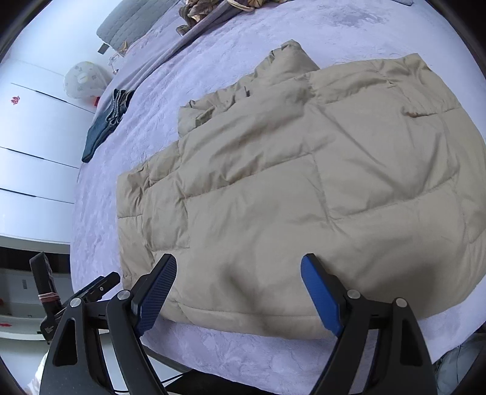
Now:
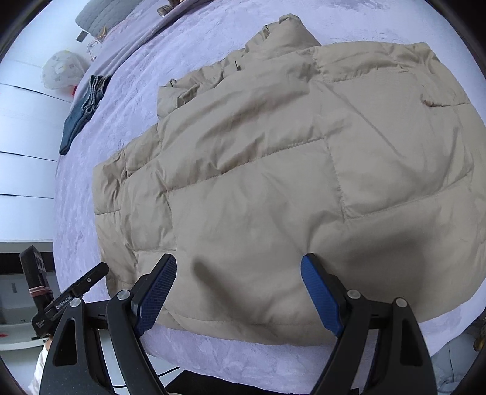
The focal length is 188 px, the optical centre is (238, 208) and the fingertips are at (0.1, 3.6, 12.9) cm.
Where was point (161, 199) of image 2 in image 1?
[179, 204]
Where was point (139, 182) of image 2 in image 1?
[161, 190]
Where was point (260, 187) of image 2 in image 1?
[258, 194]
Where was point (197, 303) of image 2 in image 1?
[204, 295]
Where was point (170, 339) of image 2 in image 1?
[177, 334]
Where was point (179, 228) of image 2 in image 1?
[193, 229]
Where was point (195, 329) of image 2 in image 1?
[201, 321]
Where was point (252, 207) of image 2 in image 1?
[251, 211]
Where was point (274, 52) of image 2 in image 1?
[276, 78]
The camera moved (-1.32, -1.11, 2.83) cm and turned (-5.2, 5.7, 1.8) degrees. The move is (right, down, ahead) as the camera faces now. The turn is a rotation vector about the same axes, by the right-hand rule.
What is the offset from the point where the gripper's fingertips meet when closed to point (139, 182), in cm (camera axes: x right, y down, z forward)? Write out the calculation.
Match in image 1: (161, 190)
Lens distortion: too large to triangulate
Estimated depth ≈ 19.1 cm
Right of the camera ≈ -11.2 cm
Down from the camera ≈ -3.0 cm
Offset = (right, down, depth) − fingertips = (-11.2, -3.0, 19.1) − (0.1, 3.6, 12.9) = (-11.3, -6.6, 6.2) cm
Between the fingers? no
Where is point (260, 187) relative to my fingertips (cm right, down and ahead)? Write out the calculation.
Match in image 1: (258, 194)
Lens distortion: small
Without the rotation = (258, 194) rotated by (5.2, -5.7, -1.8) degrees = (239, 176)
Disparity in x = 239 − 260 = -21 px
Pixels from centre = 239 − 238 = 1 px
Depth = (focal length × move right − pixels from centre × move ahead) ÷ disparity = (188 × (-1.32) − 1 × 2.83) ÷ (-21) = (-248.16 − 2.83) ÷ (-21) = -250.99 ÷ (-21) = 12.0 cm
Right of the camera = (x − centre x) × depth ÷ focal length = (260 − 238) × 12.0 ÷ 188 = 1.4 cm
Down from the camera = (y − centre y) × depth ÷ focal length = (187 − 208) × 12.0 ÷ 188 = -1.3 cm
Offset = (right, down, depth) − fingertips = (1.4, -1.3, 12.0) − (0.1, 3.6, 12.9) = (1.3, -4.9, -0.9) cm
Between the fingers? no
